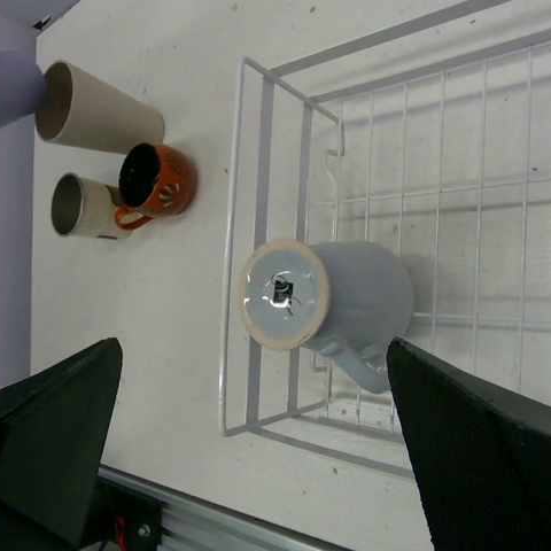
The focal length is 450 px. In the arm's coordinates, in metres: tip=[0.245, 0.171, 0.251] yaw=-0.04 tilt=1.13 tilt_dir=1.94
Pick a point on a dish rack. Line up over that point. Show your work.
Dish rack: at (468, 161)
Spot straight below the gripper: (464, 330)
Offset right in the picture ≈ 0.010 m
Offset up in the picture ≈ 0.125 m
Picture right, in the arm's axes = (cos(yaw), sin(yaw)) = (cos(-0.04), sin(-0.04)) = (0.999, -0.040)
Picture up, in the arm's axes = (-sin(yaw), cos(yaw)) = (0.040, 0.999)
Move = offset right · picture right + offset up · picture up = 0.010 · (0.999, -0.040) + 0.125 · (0.040, 0.999) = (0.015, 0.124) m
New position = tip + move = (0.245, 0.171) + (0.015, 0.124) = (0.260, 0.295) m
Length of the move = √(0.015² + 0.124²) = 0.125 m
Lined up already (within 0.02 m)? 0.125 ≥ 0.02, so no
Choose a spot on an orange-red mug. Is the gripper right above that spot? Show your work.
Orange-red mug: at (168, 198)
Spot straight below the gripper: (464, 330)
Offset right in the picture ≈ -0.280 m
Offset up in the picture ≈ 0.141 m
Picture right, in the arm's axes = (cos(yaw), sin(yaw)) = (cos(-0.04), sin(-0.04)) = (0.999, -0.040)
Picture up, in the arm's axes = (-sin(yaw), cos(yaw)) = (0.040, 0.999)
Move = offset right · picture right + offset up · picture up = -0.280 · (0.999, -0.040) + 0.141 · (0.040, 0.999) = (-0.274, 0.152) m
New position = tip + move = (0.245, 0.171) + (-0.274, 0.152) = (-0.029, 0.323) m
Length of the move = √((-0.274)² + 0.152²) = 0.313 m
Lined up (within 0.02 m)? 0.313 ≥ 0.02, so no
